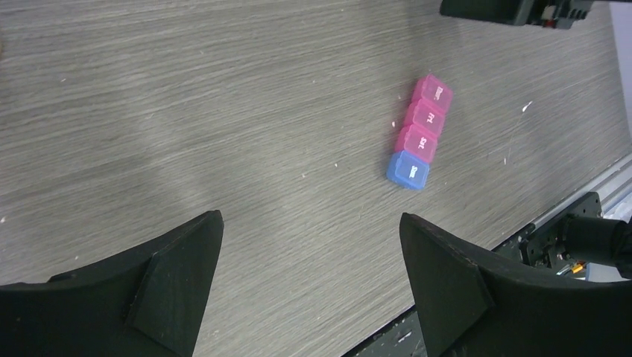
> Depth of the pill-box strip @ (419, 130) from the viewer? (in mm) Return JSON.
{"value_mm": 319}
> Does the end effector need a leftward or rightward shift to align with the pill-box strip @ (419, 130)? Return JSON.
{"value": "right"}
